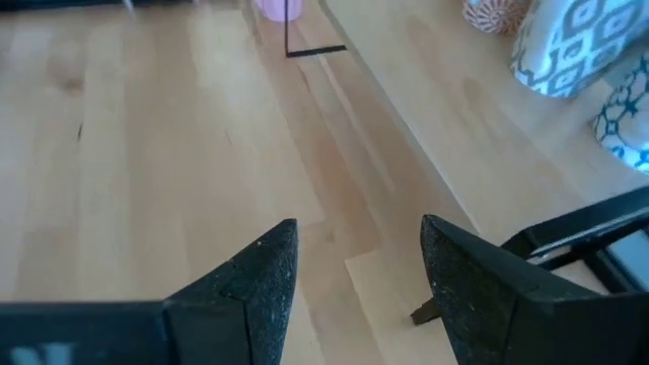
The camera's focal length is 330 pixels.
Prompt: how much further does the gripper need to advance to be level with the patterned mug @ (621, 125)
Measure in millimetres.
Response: ~121mm

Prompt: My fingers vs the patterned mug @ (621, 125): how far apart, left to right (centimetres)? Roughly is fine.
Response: Right: 19cm

